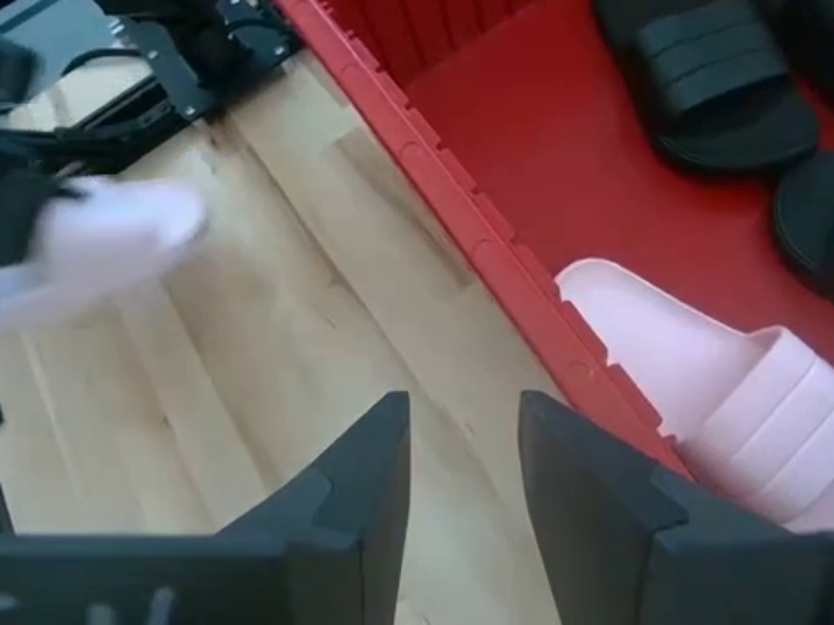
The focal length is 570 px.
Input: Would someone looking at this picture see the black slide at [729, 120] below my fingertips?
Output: No.
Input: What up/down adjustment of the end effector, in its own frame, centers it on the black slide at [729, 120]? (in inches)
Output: Shift 1.6 inches up.
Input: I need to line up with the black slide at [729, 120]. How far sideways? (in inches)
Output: Maybe 8.3 inches right.
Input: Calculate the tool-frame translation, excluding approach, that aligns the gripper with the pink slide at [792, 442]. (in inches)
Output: Move 7.0 inches right and 4.2 inches down.
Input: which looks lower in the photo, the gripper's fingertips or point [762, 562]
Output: Point [762, 562] is lower in the photo.
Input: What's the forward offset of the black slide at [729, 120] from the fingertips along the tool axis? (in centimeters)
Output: 32.8 centimeters more.
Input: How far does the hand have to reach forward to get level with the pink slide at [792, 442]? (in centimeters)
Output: About 14.9 centimeters.
